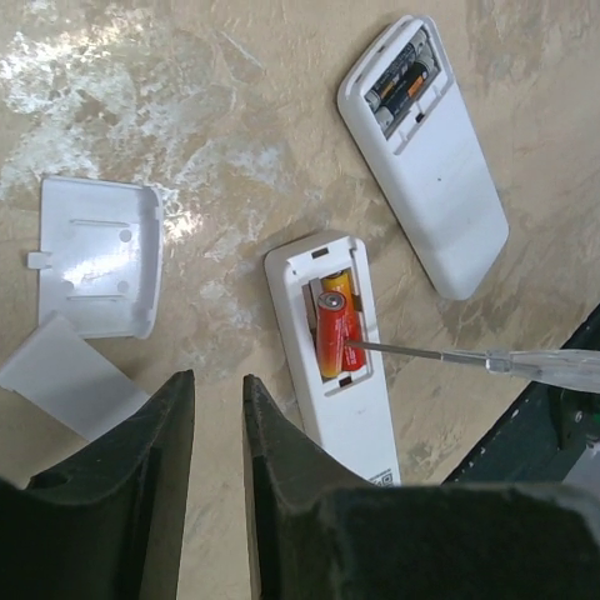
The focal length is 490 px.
Compute the distance along the gripper's forward axis from the finger tips to the screwdriver. Measure in centimetres.
0.6
Need the left-right offset of the screwdriver wrt the fingertips. Measure in centimetres.
12.1 right
